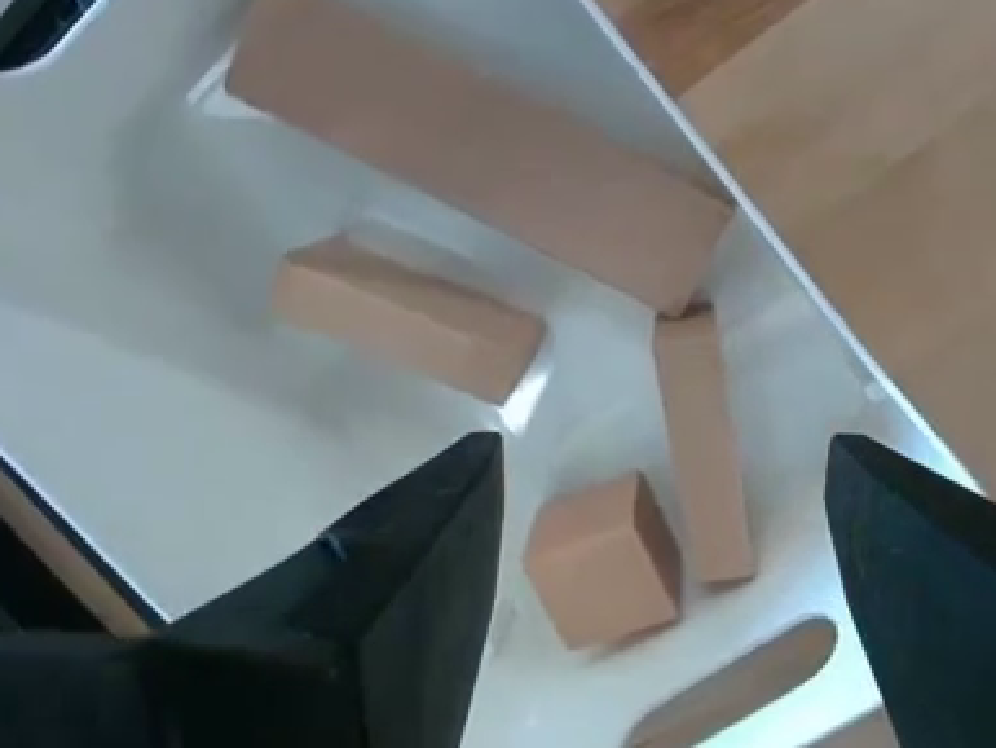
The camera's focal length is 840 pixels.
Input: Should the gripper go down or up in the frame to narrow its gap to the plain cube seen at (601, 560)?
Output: Down
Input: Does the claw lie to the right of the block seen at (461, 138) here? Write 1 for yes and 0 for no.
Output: 1
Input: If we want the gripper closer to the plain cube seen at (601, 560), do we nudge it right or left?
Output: Left
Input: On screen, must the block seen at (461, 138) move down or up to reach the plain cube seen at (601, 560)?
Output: Down
